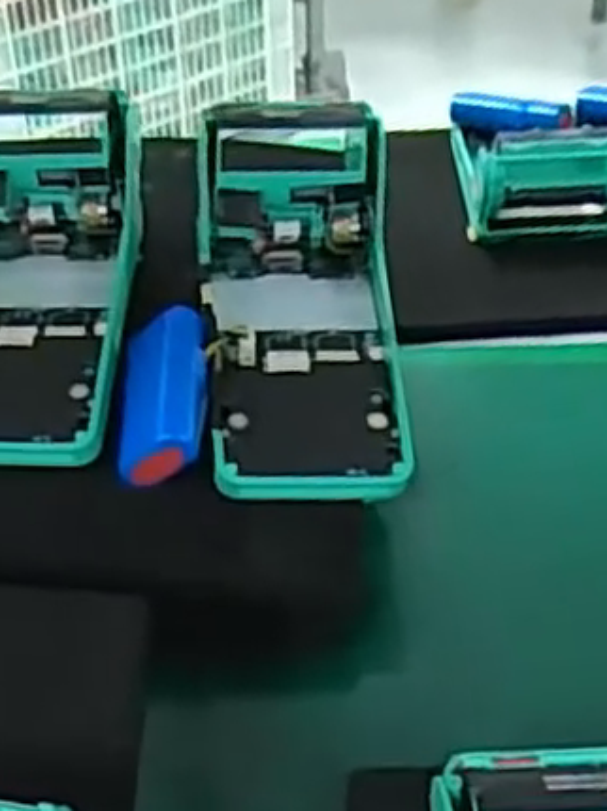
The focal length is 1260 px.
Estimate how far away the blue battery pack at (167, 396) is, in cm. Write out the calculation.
Edges: (173, 305), (158, 484)
Physical size ≈ 6.9 cm
Apparent size = sqrt((173 - 158)^2 + (484 - 305)^2) = 180 px
Depth = focal length * physical size / apparent size = 1260 * 6.9 / 180 = 48.3 cm
